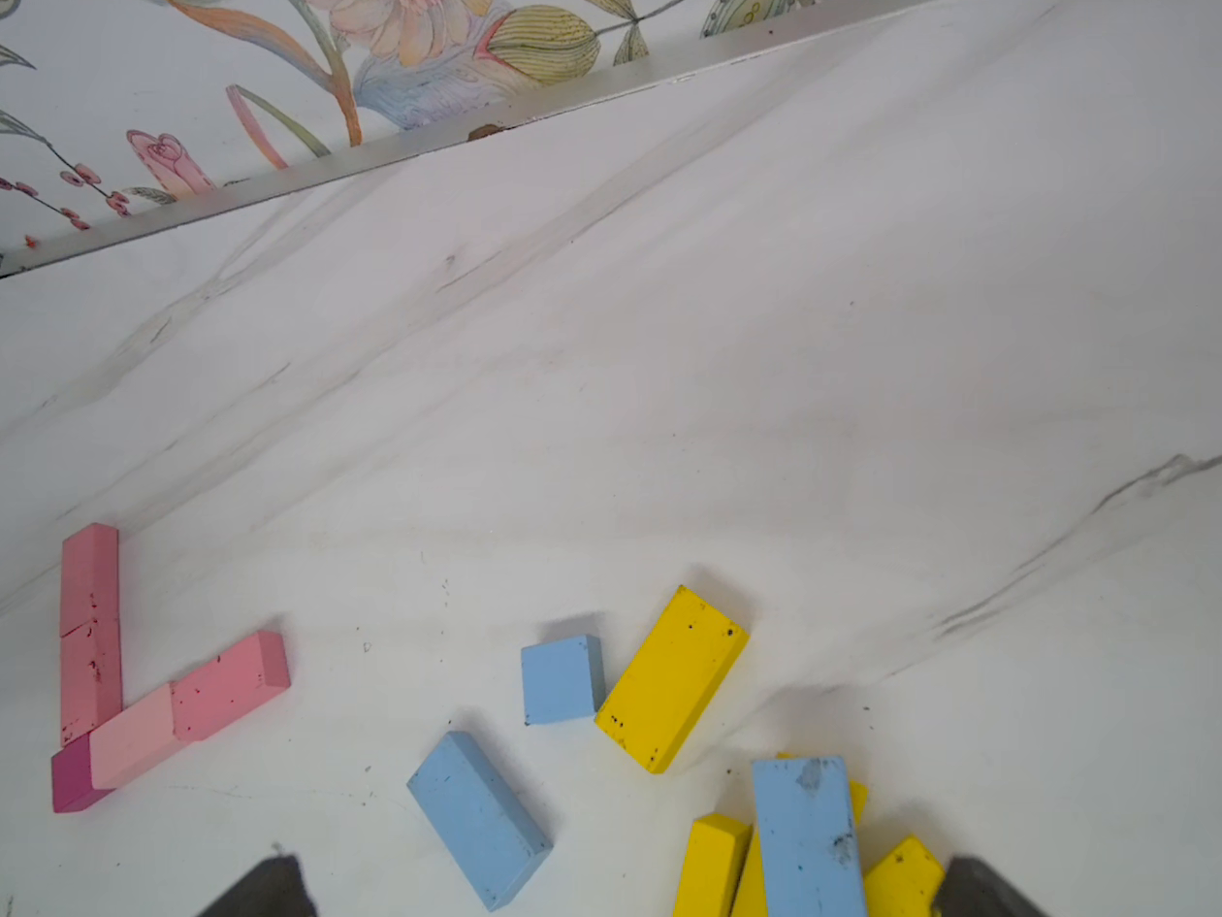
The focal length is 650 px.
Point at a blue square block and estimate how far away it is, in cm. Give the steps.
Position in the image: (562, 667)
Endpoints: (523, 684), (603, 674)
Apparent size = √((603 − 523)² + (684 − 674)²) = 81 px
Actual size ≈ 3.4 cm
Depth = focal length × actual size / apparent size = 650 × 3.4 / 81 = 27.3 cm
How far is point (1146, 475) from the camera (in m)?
0.221
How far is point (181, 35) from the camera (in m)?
0.400
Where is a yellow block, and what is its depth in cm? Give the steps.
Position in the image: (659, 699)
Endpoints: (625, 750), (717, 610)
Apparent size = √((717 − 625)² + (750 − 610)²) = 168 px
Actual size ≈ 6.0 cm
Depth = focal length × actual size / apparent size = 650 × 6.0 / 168 = 23.2 cm
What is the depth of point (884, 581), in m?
0.241
